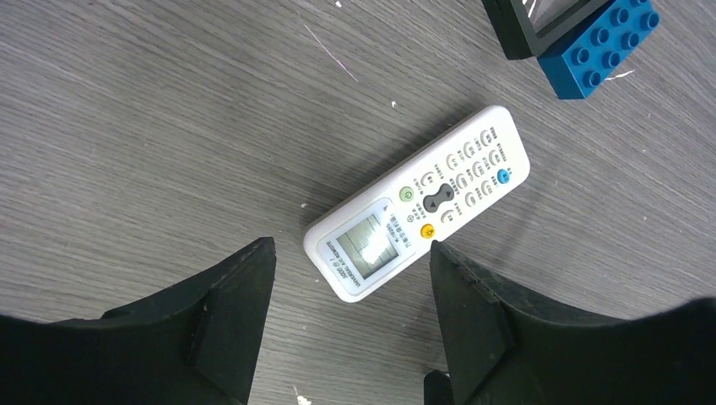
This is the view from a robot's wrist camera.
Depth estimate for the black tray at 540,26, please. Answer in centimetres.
~20.0 cm

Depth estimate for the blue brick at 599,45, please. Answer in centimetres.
~20.4 cm

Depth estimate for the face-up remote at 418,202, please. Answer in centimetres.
~19.0 cm

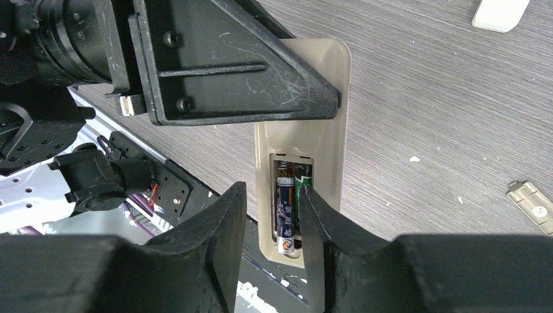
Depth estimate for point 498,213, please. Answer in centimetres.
~30.1 cm

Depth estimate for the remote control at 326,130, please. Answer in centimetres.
~13.7 cm

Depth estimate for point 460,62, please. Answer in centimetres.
~29.5 cm

